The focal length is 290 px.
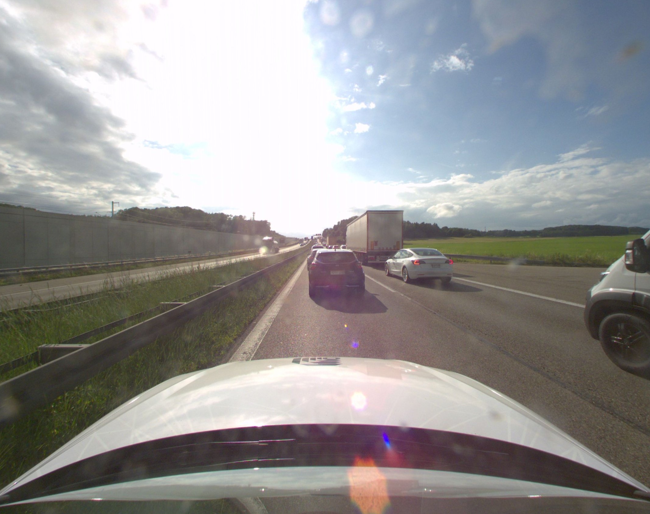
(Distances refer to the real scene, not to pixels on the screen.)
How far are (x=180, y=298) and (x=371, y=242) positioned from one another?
17.1 meters

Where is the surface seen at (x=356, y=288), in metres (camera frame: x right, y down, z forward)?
(0.96, 0.95, 9.27)

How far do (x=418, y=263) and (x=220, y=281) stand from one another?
25.0 ft

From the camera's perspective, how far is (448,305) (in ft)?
24.8

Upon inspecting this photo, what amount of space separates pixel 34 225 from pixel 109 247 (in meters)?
9.55

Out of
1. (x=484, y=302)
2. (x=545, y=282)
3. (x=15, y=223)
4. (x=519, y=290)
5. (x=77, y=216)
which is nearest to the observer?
(x=484, y=302)

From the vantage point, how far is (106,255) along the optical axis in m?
33.7

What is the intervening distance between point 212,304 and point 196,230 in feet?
198

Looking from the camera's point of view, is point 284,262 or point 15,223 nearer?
point 284,262

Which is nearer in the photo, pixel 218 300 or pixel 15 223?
pixel 218 300

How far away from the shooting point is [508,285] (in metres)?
11.2

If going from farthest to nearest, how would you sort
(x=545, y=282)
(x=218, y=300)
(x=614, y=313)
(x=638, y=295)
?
(x=545, y=282), (x=218, y=300), (x=614, y=313), (x=638, y=295)

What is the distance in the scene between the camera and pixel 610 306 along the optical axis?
4170 mm

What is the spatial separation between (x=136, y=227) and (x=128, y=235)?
6.80ft

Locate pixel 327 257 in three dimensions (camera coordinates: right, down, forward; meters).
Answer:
(0.05, 0.00, 8.90)

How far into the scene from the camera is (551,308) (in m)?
7.20

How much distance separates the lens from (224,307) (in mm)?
5852

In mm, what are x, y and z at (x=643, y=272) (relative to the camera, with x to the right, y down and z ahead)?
(3595, 166, 3513)

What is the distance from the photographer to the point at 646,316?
3.48 metres

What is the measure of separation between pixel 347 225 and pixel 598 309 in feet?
98.8

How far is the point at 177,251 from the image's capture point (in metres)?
51.4

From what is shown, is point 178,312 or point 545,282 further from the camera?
point 545,282

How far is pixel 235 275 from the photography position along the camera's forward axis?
8.17 m
